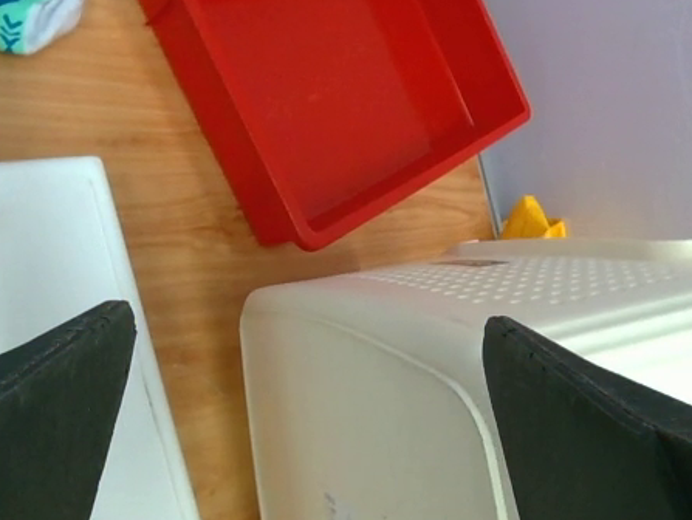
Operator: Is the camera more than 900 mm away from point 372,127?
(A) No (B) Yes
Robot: (A) No
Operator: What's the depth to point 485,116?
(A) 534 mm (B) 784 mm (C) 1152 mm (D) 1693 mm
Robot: (B) 784 mm
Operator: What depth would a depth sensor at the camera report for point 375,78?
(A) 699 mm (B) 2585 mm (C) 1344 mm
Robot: (A) 699 mm
